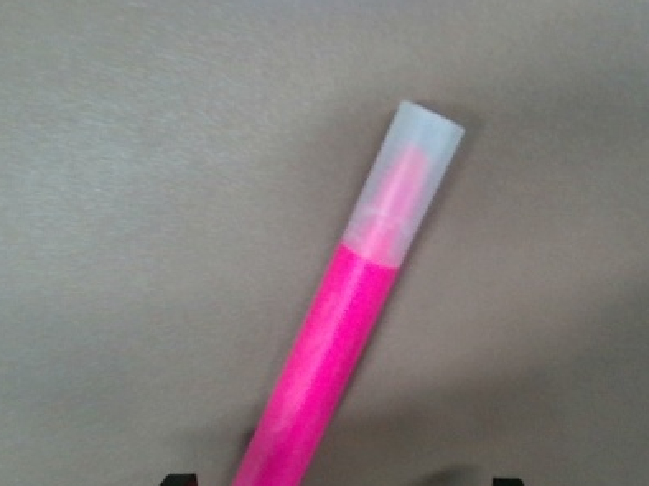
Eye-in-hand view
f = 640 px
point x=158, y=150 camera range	16.1 cm
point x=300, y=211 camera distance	15.9 cm
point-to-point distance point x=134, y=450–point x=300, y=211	8.0 cm
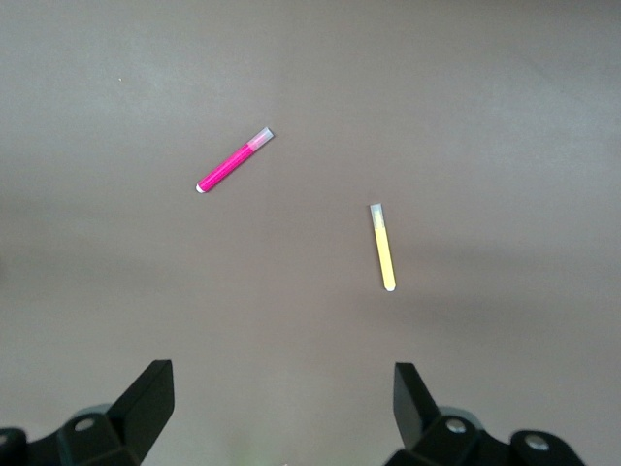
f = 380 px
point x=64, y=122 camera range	52.8 cm
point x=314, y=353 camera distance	59.7 cm
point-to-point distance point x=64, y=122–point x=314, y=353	50.3 cm
